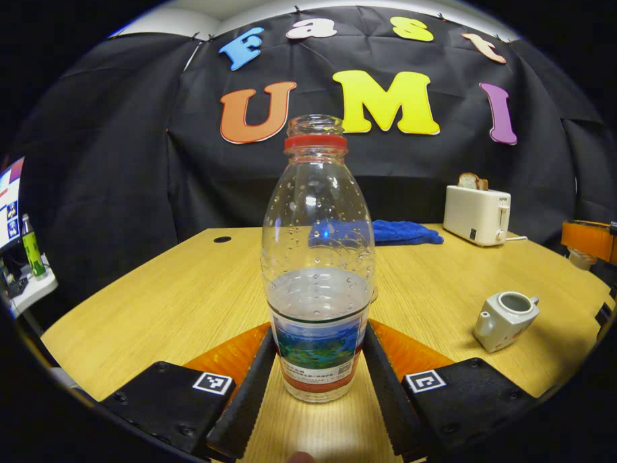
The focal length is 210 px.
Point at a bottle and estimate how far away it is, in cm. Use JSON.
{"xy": [318, 234], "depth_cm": 8.7}
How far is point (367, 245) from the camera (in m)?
0.097
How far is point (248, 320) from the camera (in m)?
0.230
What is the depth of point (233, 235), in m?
0.596
